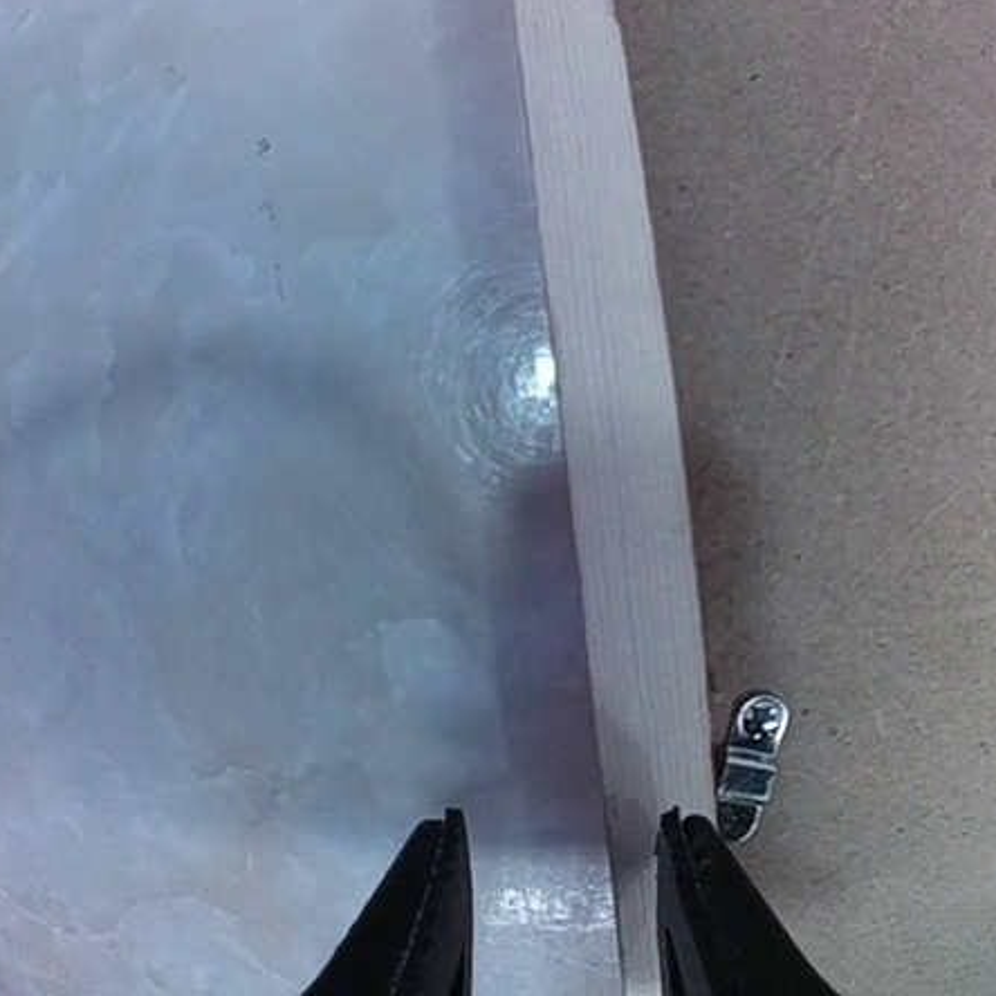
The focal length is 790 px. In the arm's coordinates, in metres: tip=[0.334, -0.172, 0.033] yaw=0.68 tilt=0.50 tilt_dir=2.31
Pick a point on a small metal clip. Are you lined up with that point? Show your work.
Small metal clip: at (761, 716)
Where the gripper would land: (565, 784)
Gap right in the image ≈ 0.029 m
Gap up in the image ≈ 0.012 m
Image right, in the arm's axes = (cos(yaw), sin(yaw)) = (cos(0.68), sin(0.68)) = (0.778, 0.629)
Image up, in the arm's axes = (-sin(yaw), cos(yaw)) = (-0.629, 0.778)
Move = gap right × image right + gap up × image up = 0.029 × (0.778, 0.629) + 0.012 × (-0.629, 0.778) = (0.015, 0.028) m
New position = tip + move = (0.334, -0.172) + (0.015, 0.028) = (0.349, -0.144) m
Distance to move = √(0.015² + 0.028²) = 0.032 m
Lined up (within 0.02 m)? 0.032 ≥ 0.02, so no
